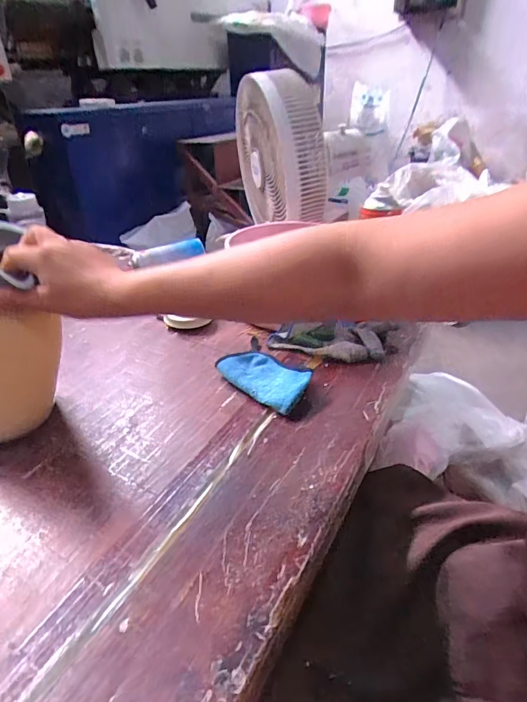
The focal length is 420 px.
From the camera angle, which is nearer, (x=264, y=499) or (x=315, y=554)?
(x=315, y=554)

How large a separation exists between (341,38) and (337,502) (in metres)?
2.53

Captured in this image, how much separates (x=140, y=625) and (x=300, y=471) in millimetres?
211

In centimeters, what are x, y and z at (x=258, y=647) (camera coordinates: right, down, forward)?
(-0.4, 22.9, 32.1)

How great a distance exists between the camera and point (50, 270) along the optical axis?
385 mm

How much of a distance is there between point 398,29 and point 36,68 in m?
1.96

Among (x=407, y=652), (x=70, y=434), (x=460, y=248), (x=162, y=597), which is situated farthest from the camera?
(x=70, y=434)

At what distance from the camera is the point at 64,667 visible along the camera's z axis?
312 millimetres

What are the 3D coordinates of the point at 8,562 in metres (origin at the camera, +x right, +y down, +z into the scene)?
(-0.237, 0.197, 0.387)

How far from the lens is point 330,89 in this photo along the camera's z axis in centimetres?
236.3

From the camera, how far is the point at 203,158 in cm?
191.0

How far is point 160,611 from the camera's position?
0.34 meters

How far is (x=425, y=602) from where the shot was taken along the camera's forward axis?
43.7cm

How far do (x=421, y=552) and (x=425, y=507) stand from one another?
5.8 centimetres

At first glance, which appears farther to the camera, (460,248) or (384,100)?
(384,100)

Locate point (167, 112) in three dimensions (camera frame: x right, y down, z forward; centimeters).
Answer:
(-40.1, -99.7, 173.4)

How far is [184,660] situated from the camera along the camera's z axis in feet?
1.02

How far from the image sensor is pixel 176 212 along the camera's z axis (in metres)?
1.96

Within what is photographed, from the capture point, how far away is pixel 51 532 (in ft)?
1.35

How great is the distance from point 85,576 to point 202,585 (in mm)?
106

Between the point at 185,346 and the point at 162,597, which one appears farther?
the point at 185,346

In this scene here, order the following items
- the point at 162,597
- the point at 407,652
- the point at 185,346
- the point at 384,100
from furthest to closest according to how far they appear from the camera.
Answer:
the point at 384,100 > the point at 185,346 > the point at 407,652 > the point at 162,597

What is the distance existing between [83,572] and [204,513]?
0.12 m
